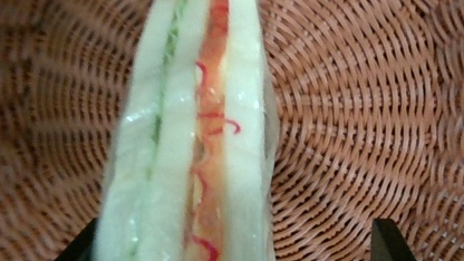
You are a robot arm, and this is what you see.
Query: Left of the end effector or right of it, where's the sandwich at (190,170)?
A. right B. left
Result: B. left
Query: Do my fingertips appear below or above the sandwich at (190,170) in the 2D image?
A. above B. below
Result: B. below
